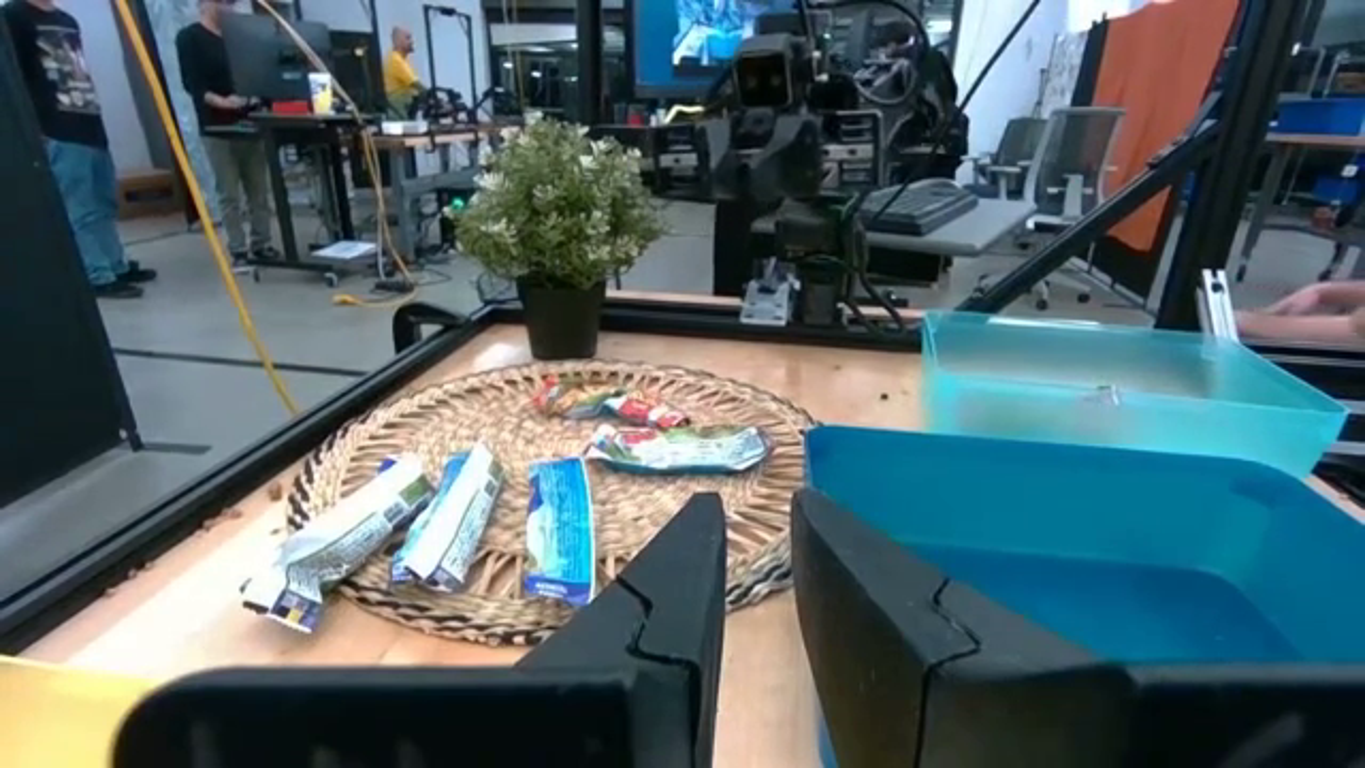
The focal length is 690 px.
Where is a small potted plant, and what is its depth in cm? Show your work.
Position in the image: (561, 225)
Edge pixels: (477, 193), (618, 273)
Size in pixels = sqrt((618 - 477)^2 + (273 - 193)^2) = 162 px
True size: about 13.8 cm
Depth = focal length * true size / size in pixels = 690 * 13.8 / 162 = 58.8 cm
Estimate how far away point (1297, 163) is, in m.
3.735
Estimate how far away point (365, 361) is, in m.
2.966
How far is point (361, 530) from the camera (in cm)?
36.3
